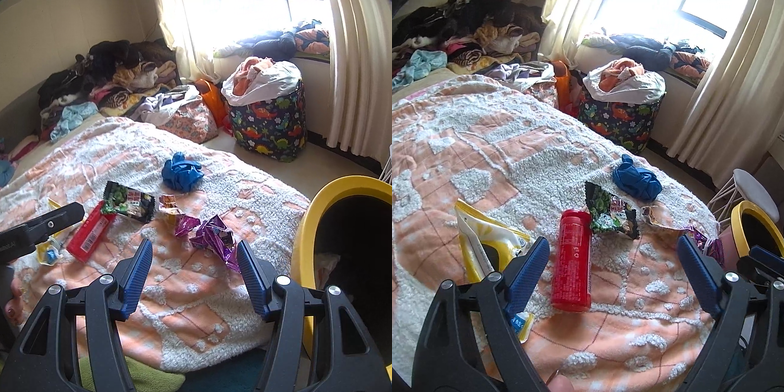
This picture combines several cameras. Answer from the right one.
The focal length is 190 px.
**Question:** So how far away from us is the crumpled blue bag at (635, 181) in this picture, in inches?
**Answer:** Approx. 10.0 in.

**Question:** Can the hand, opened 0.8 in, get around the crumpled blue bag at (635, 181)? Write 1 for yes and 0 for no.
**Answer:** 0

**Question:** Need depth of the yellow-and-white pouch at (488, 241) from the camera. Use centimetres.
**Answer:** Approx. 11.7 cm.

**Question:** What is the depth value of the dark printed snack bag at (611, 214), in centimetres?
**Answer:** Approx. 19.4 cm.

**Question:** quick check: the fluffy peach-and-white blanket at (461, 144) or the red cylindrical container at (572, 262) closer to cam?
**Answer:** The red cylindrical container.

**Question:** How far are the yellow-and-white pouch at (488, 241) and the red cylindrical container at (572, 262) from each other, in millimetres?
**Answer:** Approx. 70 mm.

